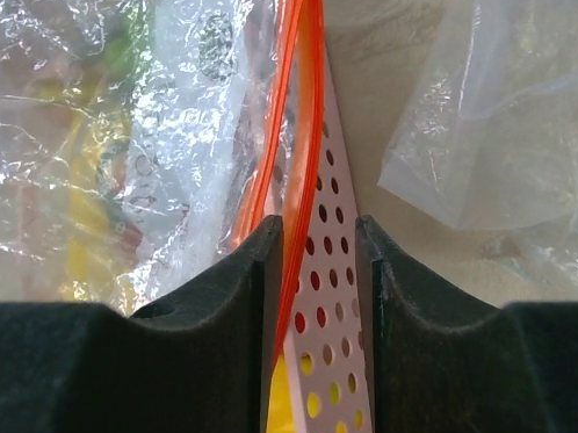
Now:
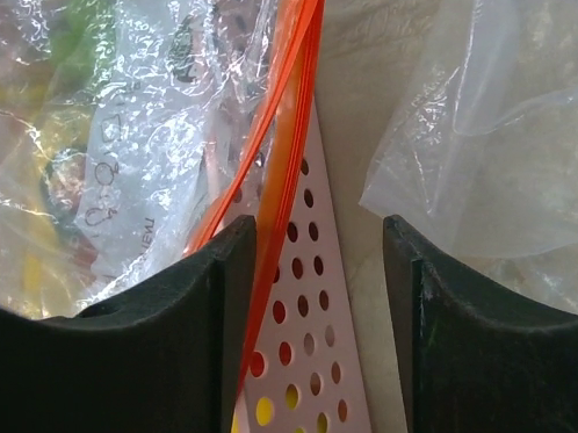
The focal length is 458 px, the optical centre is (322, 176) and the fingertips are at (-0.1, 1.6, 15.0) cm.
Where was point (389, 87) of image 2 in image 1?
[398, 88]
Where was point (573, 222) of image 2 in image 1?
[560, 197]
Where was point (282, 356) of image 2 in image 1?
[319, 319]
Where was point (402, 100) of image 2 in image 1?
[410, 99]
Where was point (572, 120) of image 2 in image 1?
[556, 108]
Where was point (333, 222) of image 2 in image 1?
[355, 206]
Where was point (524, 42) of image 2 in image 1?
[514, 47]
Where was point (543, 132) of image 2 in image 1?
[532, 121]
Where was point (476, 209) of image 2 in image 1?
[478, 188]
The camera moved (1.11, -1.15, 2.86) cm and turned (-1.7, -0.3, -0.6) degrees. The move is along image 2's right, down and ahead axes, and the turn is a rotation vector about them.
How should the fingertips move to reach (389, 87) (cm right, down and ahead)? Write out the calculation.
In image 1: (398, 88)
Lens distortion: small
Corrected for the turn = (398, 88) rotated by (1.7, 0.3, 0.6) degrees = (402, 75)
Disparity in x = 402 - 389 = 13 px
Pixels from centre = 402 - 322 = 80 px
Depth = (focal length × move right - pixels from centre × move ahead) / disparity = (458 × 1.11 - 80 × 2.86) / 13 = (508.38 - 228.8) / 13 = 279.58 / 13 = 21.5 cm
Right of the camera = (x - centre x) × depth / focal length = (389 - 322) × 21.5 / 458 = 3.1 cm
Down from the camera = (y - centre y) × depth / focal length = (87 - 176) × 21.5 / 458 = -4.2 cm
From the fingertips = (right, down, depth) - fingertips = (3.1, -4.2, 21.5) - (-0.1, 1.6, 15.0) = (3.2, -5.8, 6.5) cm
Would the fingertips close on that exact spot? no
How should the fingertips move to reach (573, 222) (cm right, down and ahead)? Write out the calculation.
In image 1: (560, 197)
Lens distortion: small
Corrected for the turn = (560, 197) rotated by (1.7, 0.3, 0.6) degrees = (563, 186)
Disparity in y = 186 - 222 = -36 px
Pixels from centre = 186 - 176 = 10 px
Depth = (focal length × move down - pixels from centre × move ahead) / disparity = (458 × (-1.15) - 10 × 2.86) / (-36) = (-526.7 - 28.6) / (-36) = -555.3 / (-36) = 15.4 cm
Right of the camera ≈ 8.6 cm
Down from the camera ≈ 1.5 cm
From the fingertips = (right, down, depth) - fingertips = (8.6, 1.5, 15.4) - (-0.1, 1.6, 15.0) = (8.7, -0.1, 0.4) cm
Would the fingertips close on that exact spot? no
